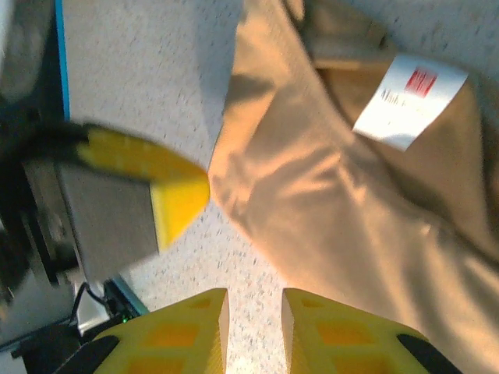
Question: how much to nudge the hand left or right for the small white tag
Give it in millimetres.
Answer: 59 millimetres to the right

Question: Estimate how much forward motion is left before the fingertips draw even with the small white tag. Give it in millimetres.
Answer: ~48 millimetres

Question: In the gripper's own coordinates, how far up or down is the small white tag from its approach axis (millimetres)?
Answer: 57 millimetres up

